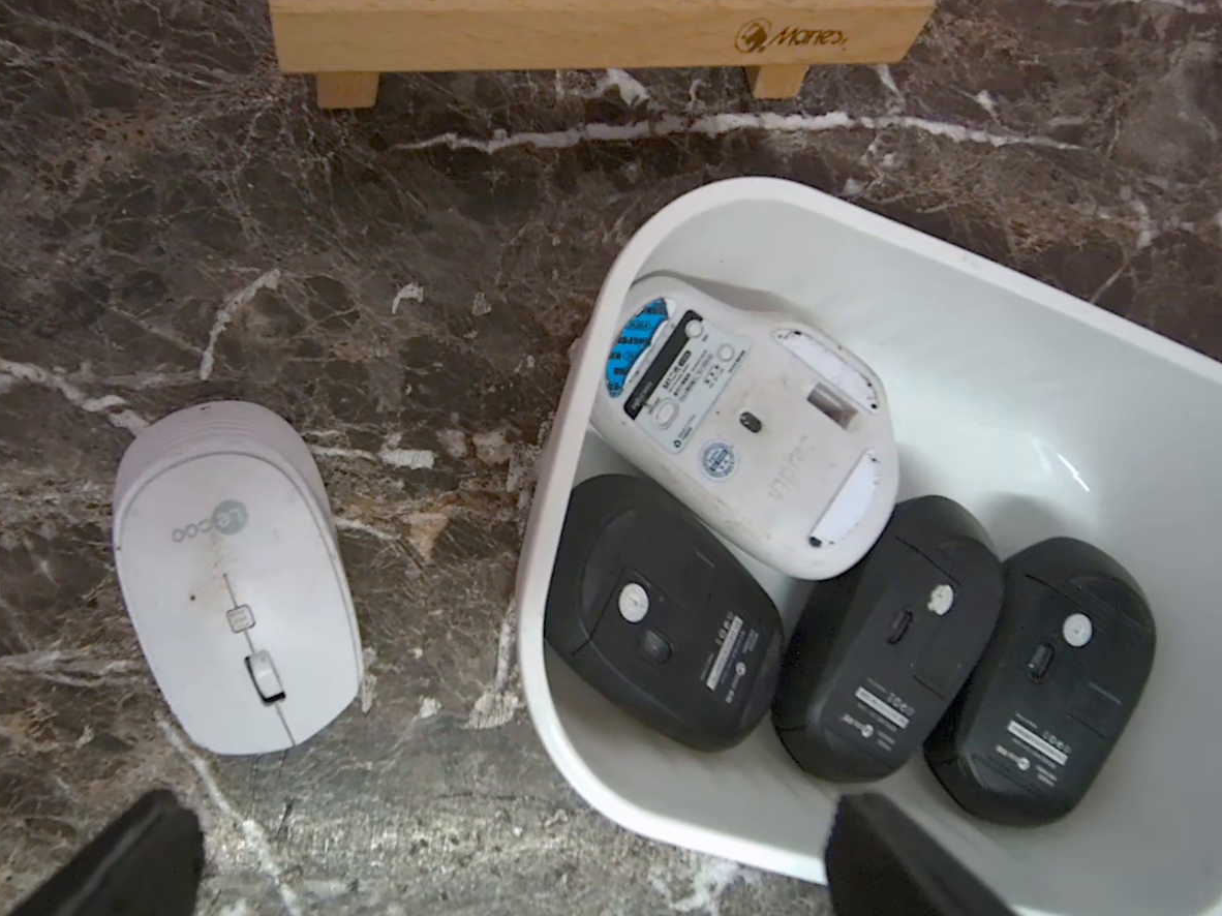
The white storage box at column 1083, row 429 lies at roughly 26 cm from the camera.
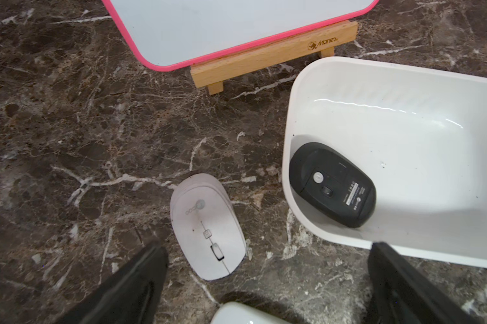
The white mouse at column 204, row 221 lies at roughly 21 cm from the camera.
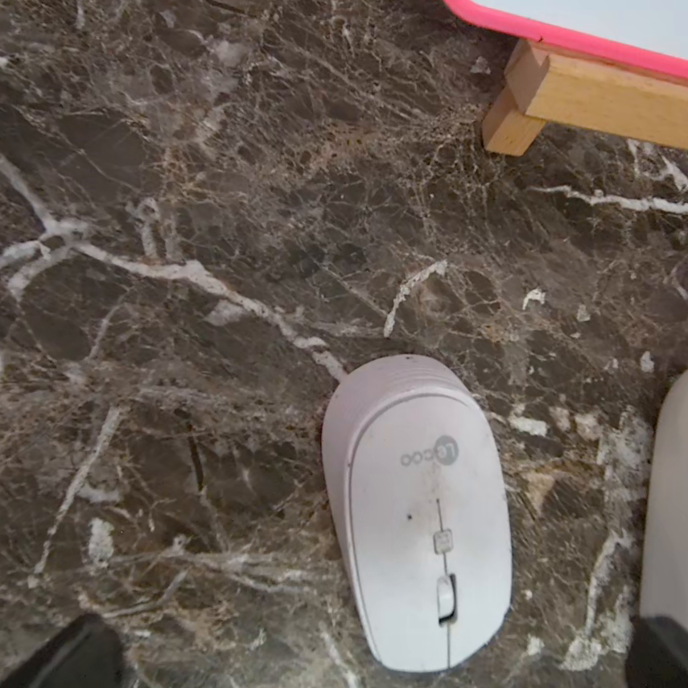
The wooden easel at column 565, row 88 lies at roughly 18 cm from the camera.
